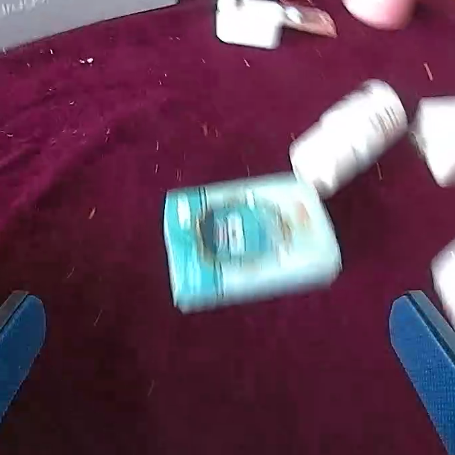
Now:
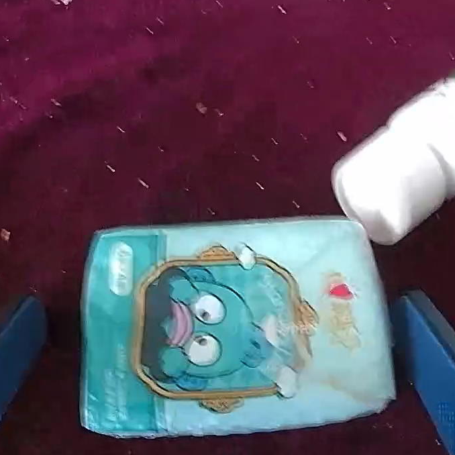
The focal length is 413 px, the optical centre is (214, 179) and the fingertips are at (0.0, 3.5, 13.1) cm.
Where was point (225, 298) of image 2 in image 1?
[243, 218]
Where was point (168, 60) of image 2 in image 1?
[176, 102]
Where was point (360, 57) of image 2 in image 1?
[303, 92]
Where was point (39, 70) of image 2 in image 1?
[86, 111]
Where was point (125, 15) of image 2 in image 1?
[139, 71]
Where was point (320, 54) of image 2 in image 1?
[276, 92]
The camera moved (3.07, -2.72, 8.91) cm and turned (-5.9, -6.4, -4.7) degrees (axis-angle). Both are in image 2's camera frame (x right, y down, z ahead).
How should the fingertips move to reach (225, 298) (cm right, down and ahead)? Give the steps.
In image 1: (243, 218)
Lens distortion: small
Without the rotation = (243, 218) rotated by (5.9, 6.4, 4.7) degrees = (288, 180)
Shift in y = 180 - 298 = -118 px
Pixels from centre = 180 - 179 = 1 px
Depth = (focal length × move down - pixels from centre × move ahead) / shift = (413 × (-2.72) - 1 × 8.91) / (-118) = (-1123.36 - 8.91) / (-118) = -1132.27 / (-118) = 9.6 cm
Right of the camera = (x - centre x) × depth / focal length = (225 - 214) × 9.6 / 413 = 0.3 cm
Down from the camera = (y - centre y) × depth / focal length = (298 - 179) × 9.6 / 413 = 2.8 cm
Offset = (right, down, depth) - fingertips = (0.3, 2.8, 9.6) - (0.0, 3.5, 13.1) = (0.3, -0.7, -3.5) cm
Is that point where the fingertips would close? maybe
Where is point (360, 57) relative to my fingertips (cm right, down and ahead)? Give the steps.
In image 1: (303, 92)
Lens distortion: too large to triangulate
Estimated depth ≈ 17.1 cm
Right of the camera ≈ 6.6 cm
Down from the camera ≈ -5.5 cm
Offset = (right, down, depth) - fingertips = (6.6, -5.5, 17.1) - (0.0, 3.5, 13.1) = (6.6, -9.0, 4.0) cm
Is that point where the fingertips would close? no
